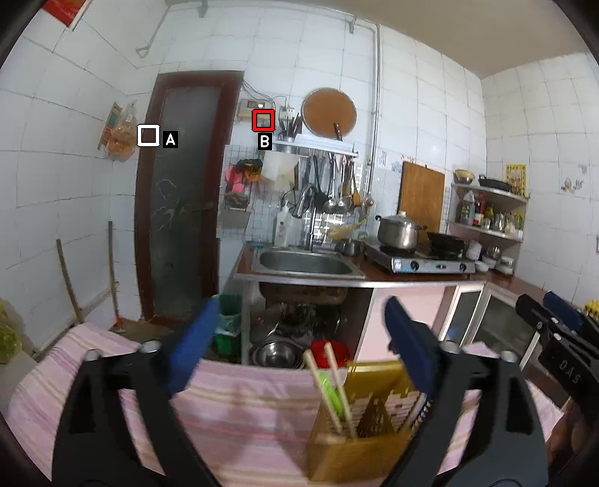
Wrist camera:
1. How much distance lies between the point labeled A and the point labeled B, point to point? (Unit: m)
0.81
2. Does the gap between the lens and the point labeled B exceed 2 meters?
No
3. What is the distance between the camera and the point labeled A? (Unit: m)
1.22
